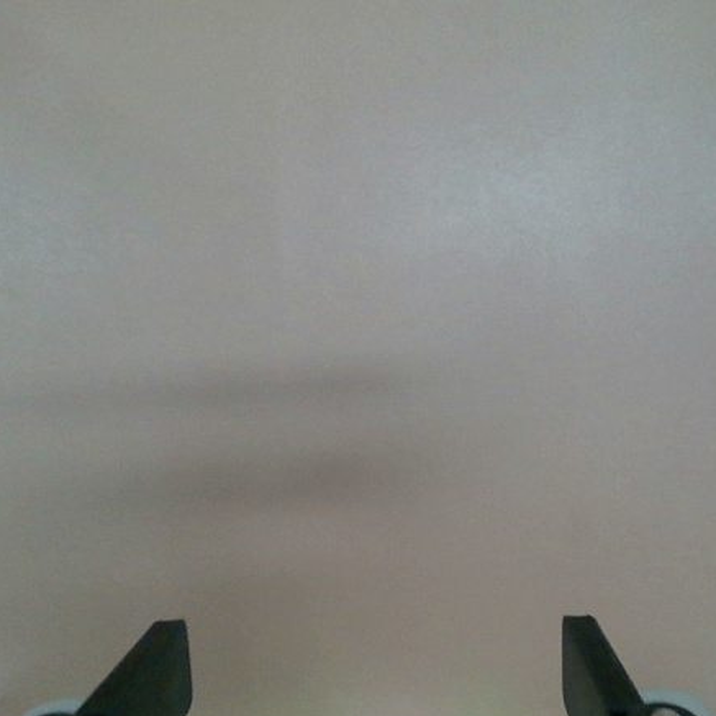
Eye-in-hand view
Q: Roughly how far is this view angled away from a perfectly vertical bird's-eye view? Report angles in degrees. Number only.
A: 11
